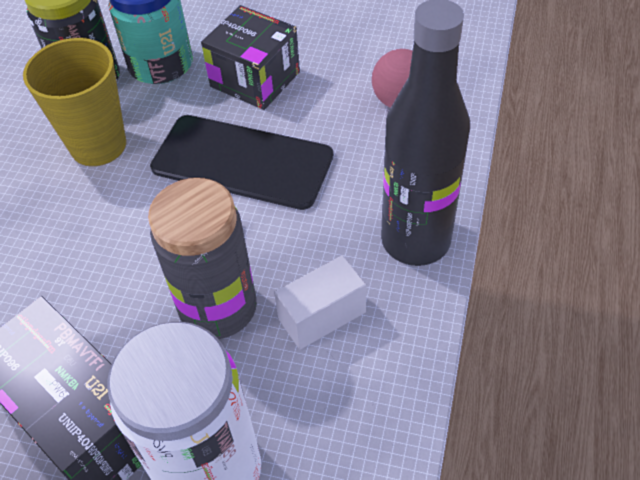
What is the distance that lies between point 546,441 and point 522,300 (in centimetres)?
28.5

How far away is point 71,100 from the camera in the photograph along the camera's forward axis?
2.111ft

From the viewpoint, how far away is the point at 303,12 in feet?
2.779

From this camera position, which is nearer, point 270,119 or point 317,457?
point 317,457

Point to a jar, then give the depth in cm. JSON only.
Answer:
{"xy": [203, 255], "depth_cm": 52.1}

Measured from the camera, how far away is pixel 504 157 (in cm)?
172.7

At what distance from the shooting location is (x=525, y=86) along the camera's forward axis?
6.095ft

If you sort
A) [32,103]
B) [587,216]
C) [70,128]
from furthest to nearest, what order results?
[587,216] > [32,103] > [70,128]

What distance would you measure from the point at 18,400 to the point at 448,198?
13.08 inches

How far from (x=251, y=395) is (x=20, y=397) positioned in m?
0.163

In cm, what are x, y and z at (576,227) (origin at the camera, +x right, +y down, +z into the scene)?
(53.1, -2.6, 160.6)

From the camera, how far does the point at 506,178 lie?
1691 millimetres

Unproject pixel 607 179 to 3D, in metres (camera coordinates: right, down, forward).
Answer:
(0.622, -0.131, 1.679)

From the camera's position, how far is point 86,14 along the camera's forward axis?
0.710 m

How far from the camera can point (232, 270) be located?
54.7 cm

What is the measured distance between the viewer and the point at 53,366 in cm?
52.0

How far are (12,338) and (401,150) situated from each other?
0.981 feet

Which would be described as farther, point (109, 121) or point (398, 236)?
point (109, 121)

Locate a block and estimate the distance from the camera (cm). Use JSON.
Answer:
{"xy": [321, 301], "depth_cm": 57.9}
